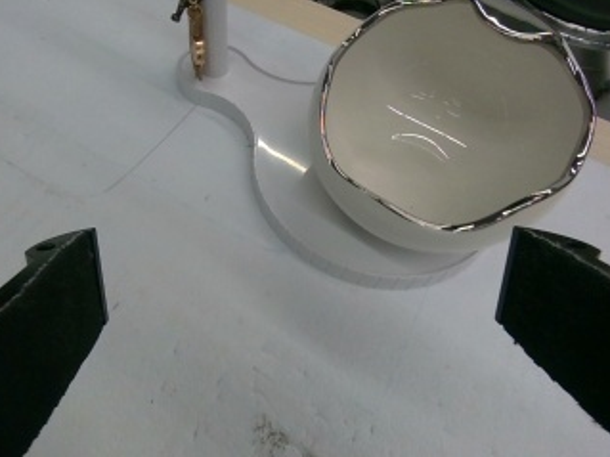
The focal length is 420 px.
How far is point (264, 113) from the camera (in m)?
0.294
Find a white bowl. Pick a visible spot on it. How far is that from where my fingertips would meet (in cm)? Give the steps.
Where the fingertips would meet: at (288, 258), depth ≈ 11.2 cm
White bowl: at (452, 121), depth ≈ 24.5 cm
Forward = object depth − fingertip depth = 24.5 − 11.2 = 13.3 cm
Right of the fingertips ≈ 10.8 cm
Down from the fingertips ≈ -7.2 cm
Straight-line distance = √(forward² + right² + down²) = √(13.3² + 10.8² + (-7.2)²) = 18.6 cm
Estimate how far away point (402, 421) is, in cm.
20.8
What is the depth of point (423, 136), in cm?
25.2
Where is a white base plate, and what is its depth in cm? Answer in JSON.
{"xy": [261, 98], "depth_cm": 30.3}
